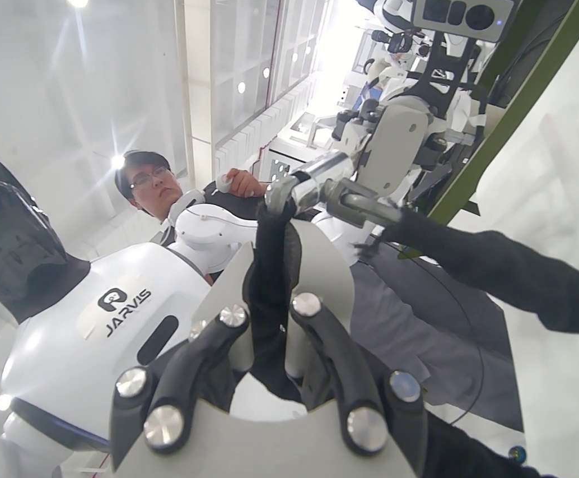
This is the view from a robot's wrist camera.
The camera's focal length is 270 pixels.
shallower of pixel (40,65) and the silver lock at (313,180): silver lock at (313,180)
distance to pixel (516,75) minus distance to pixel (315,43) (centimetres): -613
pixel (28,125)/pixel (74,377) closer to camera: pixel (74,377)
